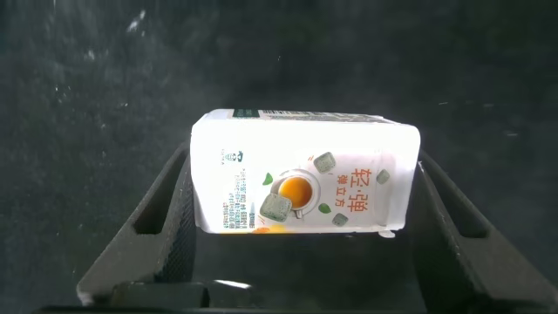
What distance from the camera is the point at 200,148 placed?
90mm

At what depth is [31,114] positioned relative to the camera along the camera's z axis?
0.132m

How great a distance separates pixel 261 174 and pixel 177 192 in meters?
0.027

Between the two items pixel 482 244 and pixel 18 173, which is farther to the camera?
pixel 18 173

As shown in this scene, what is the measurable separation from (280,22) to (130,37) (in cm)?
6.9

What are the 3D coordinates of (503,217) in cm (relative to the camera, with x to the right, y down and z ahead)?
(14.1, 3.6, 17.5)

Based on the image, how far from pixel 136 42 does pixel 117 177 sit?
0.220 feet

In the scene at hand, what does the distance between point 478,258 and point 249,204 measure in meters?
0.066

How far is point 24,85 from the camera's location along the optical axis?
0.421 ft

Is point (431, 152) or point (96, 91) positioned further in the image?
point (431, 152)

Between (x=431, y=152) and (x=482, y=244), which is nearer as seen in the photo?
(x=482, y=244)

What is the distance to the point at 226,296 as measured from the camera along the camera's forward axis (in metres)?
0.172

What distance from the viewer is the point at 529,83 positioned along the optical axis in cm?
15.2

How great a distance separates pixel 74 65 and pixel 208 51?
61 millimetres

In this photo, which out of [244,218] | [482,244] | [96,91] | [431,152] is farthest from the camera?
[431,152]

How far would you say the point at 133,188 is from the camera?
147 mm

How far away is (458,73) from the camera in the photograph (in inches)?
5.79

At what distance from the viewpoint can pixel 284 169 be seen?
0.093 meters

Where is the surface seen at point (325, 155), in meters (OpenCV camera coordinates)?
(0.016, -0.001, 0.094)

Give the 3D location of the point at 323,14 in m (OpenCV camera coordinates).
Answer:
(0.022, -0.069, 0.133)

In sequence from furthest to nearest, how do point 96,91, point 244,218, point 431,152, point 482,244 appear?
point 431,152 > point 96,91 > point 244,218 > point 482,244

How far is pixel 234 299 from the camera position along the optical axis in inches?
6.82

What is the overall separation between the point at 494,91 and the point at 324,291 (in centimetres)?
15.1
